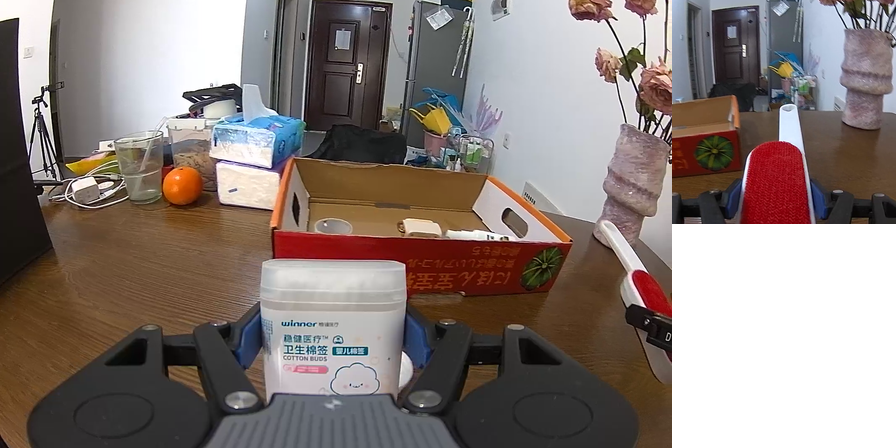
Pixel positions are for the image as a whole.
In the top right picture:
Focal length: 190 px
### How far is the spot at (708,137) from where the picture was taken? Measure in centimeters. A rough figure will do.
25 cm.

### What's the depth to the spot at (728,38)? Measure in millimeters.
It's roughly 4339 mm from the lens.

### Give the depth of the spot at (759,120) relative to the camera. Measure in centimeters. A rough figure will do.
Close to 49 cm.

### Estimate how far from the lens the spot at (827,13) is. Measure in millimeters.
Roughly 1534 mm from the viewpoint.

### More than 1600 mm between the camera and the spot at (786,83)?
Yes.

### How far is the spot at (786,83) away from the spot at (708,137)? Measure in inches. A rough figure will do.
96 in or so.

